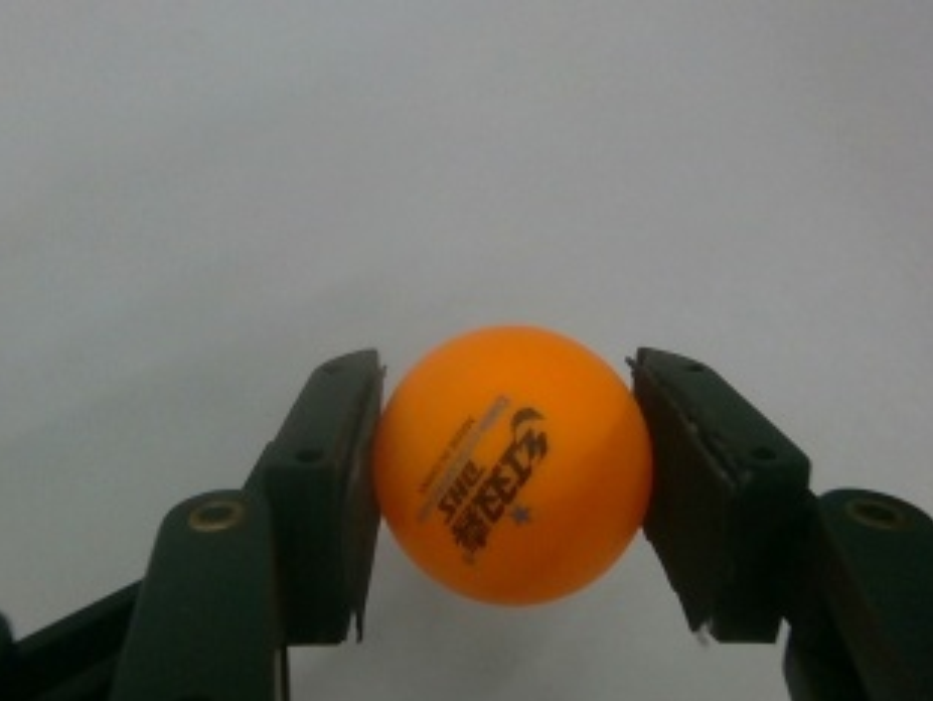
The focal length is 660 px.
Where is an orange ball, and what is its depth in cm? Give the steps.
Pixel: (511, 454)
Edge pixels: (415, 367), (611, 563)
Size in the image = sqrt((611 - 415)^2 + (563 - 367)^2) = 277 px
Physical size ≈ 3.6 cm
Distance from the camera = focal length * physical size / size in the image = 660 * 3.6 / 277 = 8.6 cm
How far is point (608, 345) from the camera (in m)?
0.181
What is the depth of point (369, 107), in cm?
20.0
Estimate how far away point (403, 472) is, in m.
0.085
